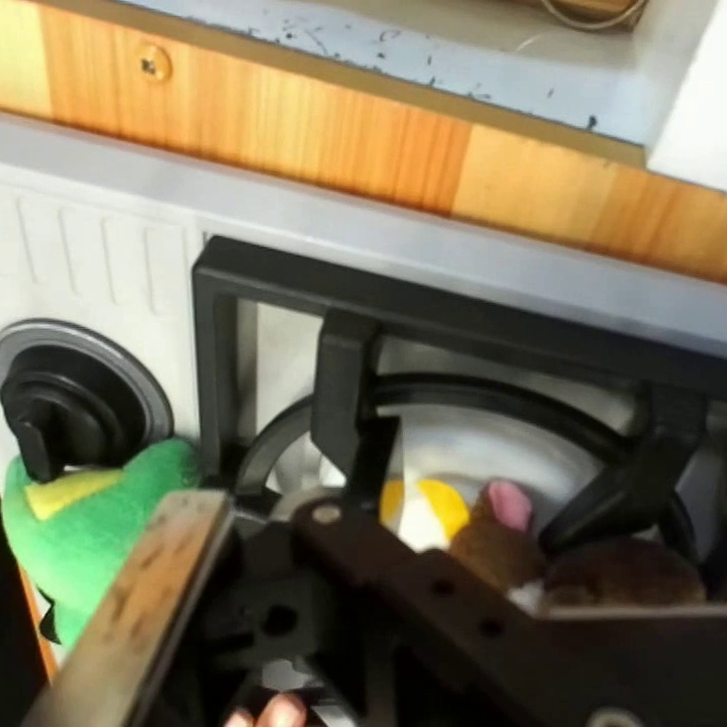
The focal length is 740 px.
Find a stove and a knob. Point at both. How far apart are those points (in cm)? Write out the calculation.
Stove: pixel (358, 339), depth ≈ 14.8 cm
Knob: pixel (72, 407), depth ≈ 18.2 cm
Offset across the image ≈ 7.6 cm
Depth offset = 18.2 − 14.8 = 3.4 cm
Total distance = √(offset across the image² + depth offset²) = √(7.6² + 3.4²) = 8.3 cm
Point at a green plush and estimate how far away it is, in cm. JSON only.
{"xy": [76, 518], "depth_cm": 17.9}
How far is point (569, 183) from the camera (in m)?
0.15
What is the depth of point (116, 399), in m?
0.19
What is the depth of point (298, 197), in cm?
15.5
